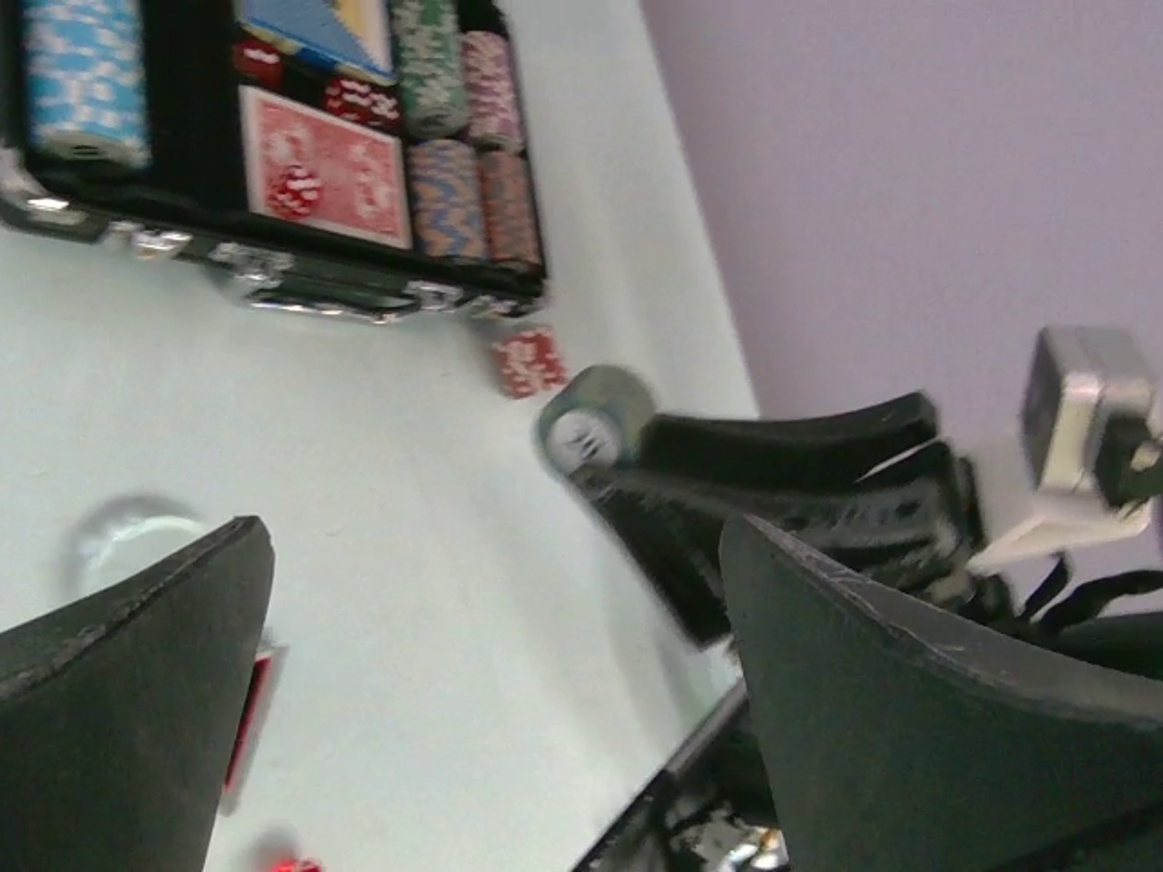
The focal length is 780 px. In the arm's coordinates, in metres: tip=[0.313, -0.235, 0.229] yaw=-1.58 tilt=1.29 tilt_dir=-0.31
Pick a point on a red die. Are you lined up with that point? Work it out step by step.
Red die: at (526, 353)
Going straight down, the gripper lands at: (77, 598)
Error right in the image ≈ 0.217 m
Error up in the image ≈ 0.155 m
Image right, in the arm's axes = (cos(yaw), sin(yaw)) = (cos(-1.58), sin(-1.58)) = (-0.009, -1.000)
Image up, in the arm's axes = (-sin(yaw), cos(yaw)) = (1.000, -0.009)
Move = error right · image right + error up · image up = 0.217 · (-0.009, -1.000) + 0.155 · (1.000, -0.009) = (0.153, -0.218) m
Goal = tip + move = (0.313, -0.235) + (0.153, -0.218) = (0.466, -0.453) m
Length of the move = √(0.153² + (-0.218)²) = 0.266 m
Lined up (within 0.02 m)? 0.266 ≥ 0.02, so no
